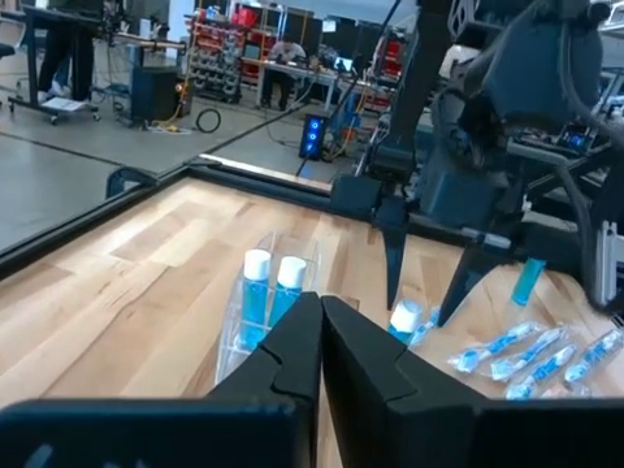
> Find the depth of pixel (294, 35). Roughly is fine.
About 395 cm.
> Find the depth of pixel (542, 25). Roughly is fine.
About 25 cm.
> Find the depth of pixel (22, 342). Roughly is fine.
About 30 cm.
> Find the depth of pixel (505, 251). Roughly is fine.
About 33 cm.
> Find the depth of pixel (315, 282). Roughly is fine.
About 50 cm.
